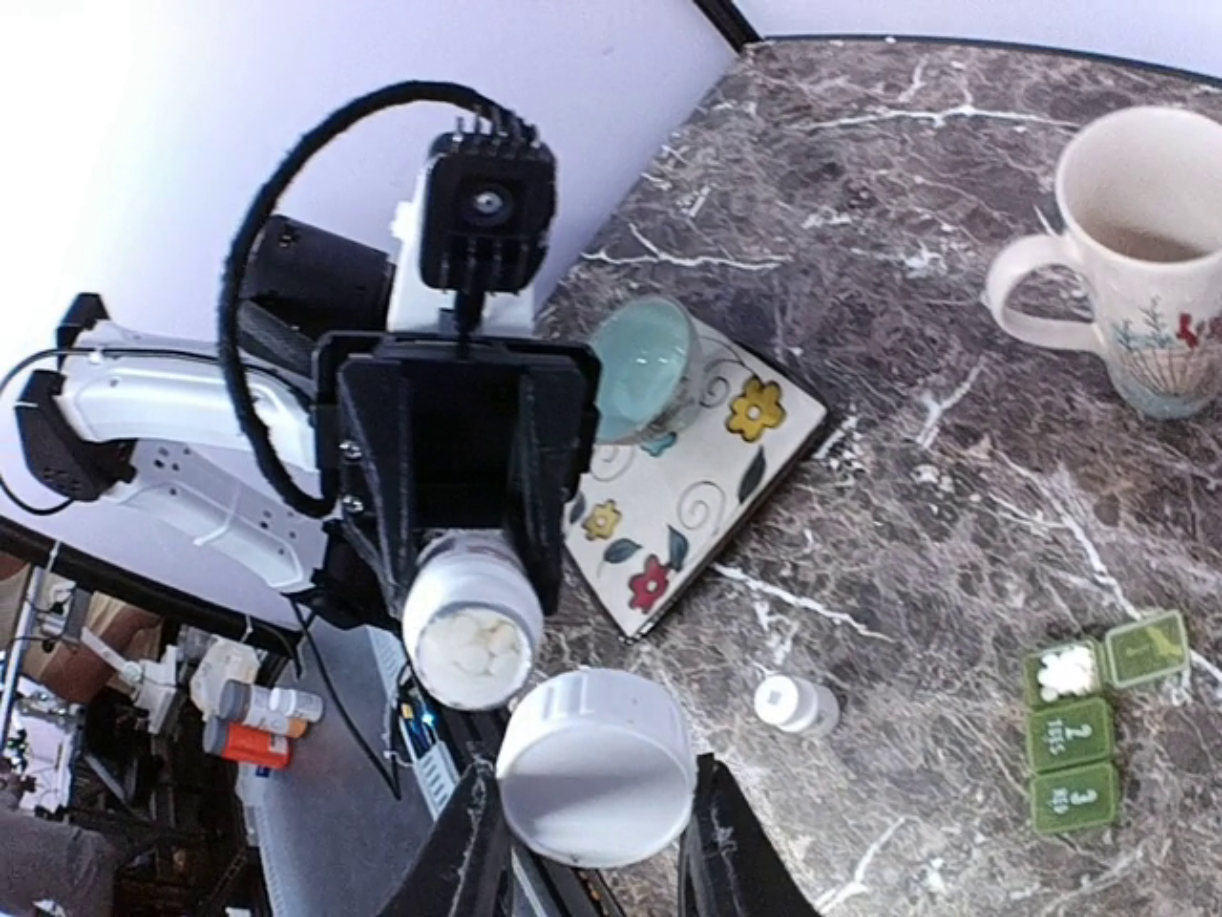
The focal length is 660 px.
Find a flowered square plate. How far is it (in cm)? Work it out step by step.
Position in the image: (655, 511)
Endpoints: (590, 585), (768, 365)
Span in the image = √((768 − 590)² + (585 − 365)²) = 283 px
Actual span ≈ 20.4 cm
Depth = focal length × actual span / span in the image = 660 × 20.4 / 283 = 47.6 cm
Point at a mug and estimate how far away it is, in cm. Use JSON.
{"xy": [1114, 199], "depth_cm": 21.5}
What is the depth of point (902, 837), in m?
0.270
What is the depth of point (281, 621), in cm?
81.0
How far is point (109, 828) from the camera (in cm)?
214.2
